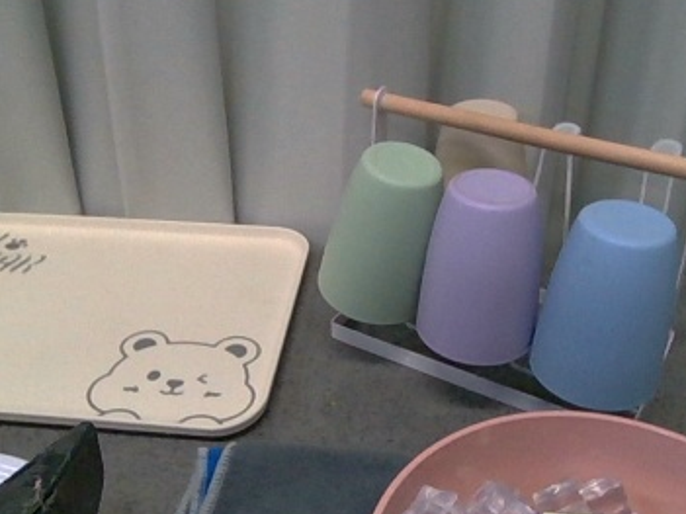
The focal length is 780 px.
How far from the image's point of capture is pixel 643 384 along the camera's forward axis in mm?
446

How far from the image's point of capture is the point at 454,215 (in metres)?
0.461

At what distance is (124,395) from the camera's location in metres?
0.537

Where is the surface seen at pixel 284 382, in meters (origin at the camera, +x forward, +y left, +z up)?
(0.556, 0.042, -0.090)

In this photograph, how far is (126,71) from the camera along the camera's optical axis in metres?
0.638

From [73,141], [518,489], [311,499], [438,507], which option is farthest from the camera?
[73,141]

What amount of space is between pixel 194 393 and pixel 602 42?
1.428 ft

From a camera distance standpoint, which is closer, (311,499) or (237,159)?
(311,499)

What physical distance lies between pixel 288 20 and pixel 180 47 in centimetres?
9.0

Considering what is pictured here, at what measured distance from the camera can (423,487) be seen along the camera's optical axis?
1.162ft

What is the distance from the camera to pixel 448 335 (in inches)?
19.22

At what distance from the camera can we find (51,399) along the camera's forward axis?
53.5cm

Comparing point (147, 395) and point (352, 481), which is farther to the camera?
point (147, 395)

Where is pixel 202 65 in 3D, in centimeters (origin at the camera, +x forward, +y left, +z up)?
(64.5, 11.6, 15.8)

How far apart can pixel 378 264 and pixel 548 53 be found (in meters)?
0.239

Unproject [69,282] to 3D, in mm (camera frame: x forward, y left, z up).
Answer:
(664, 234, -22)

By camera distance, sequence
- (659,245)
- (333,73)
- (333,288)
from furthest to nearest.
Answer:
(333,73)
(333,288)
(659,245)

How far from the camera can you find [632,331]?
0.427 metres

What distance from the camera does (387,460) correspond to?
18.35 inches

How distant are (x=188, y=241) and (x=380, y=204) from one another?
0.958ft

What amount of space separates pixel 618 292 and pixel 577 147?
123mm

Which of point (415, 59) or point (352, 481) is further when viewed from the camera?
point (415, 59)

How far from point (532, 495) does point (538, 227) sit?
159 millimetres
